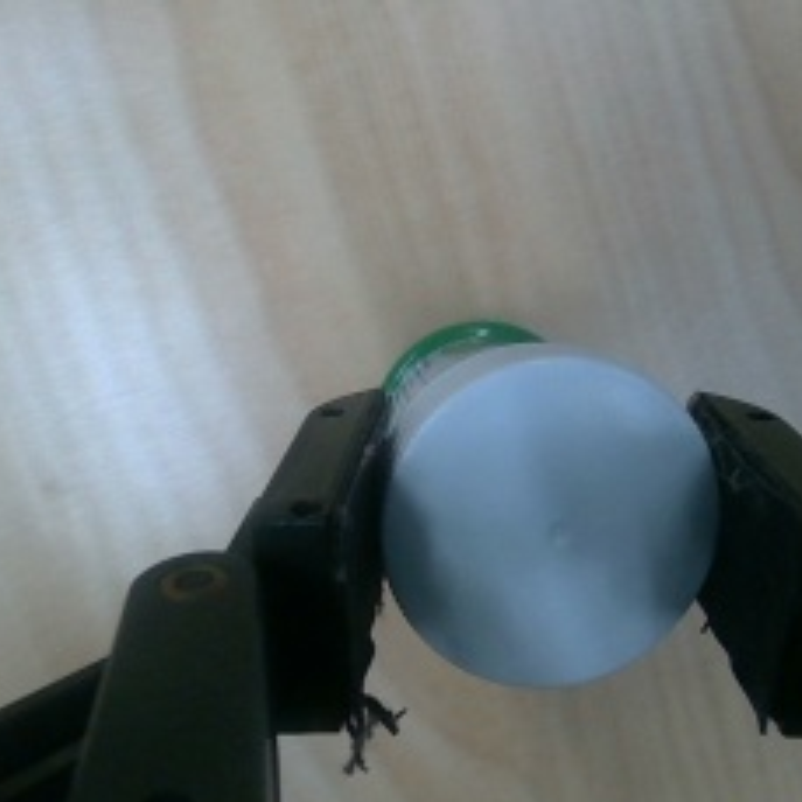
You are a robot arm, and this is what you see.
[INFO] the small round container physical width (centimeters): 3.9
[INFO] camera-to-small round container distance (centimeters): 8.6
